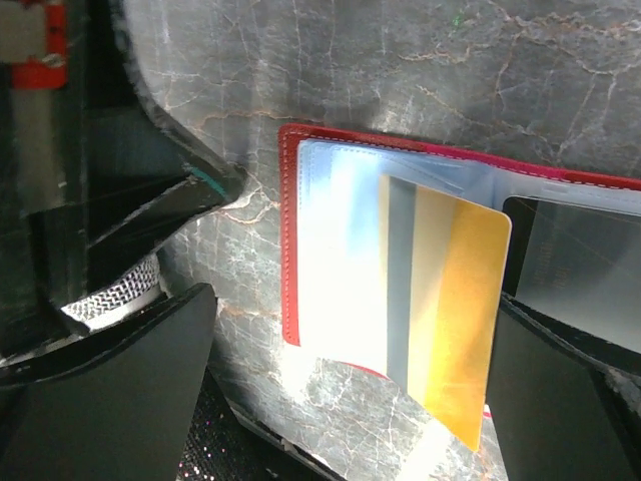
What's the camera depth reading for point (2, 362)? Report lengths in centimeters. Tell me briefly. Around 10.5 centimeters.
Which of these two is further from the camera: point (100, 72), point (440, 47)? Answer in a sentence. The farther one is point (440, 47).
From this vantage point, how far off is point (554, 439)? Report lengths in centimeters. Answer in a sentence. Its depth is about 8.7 centimeters.
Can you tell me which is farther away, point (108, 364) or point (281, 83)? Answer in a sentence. I'd go with point (281, 83).
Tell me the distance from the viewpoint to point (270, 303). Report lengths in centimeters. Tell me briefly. Approximately 21.1 centimeters.
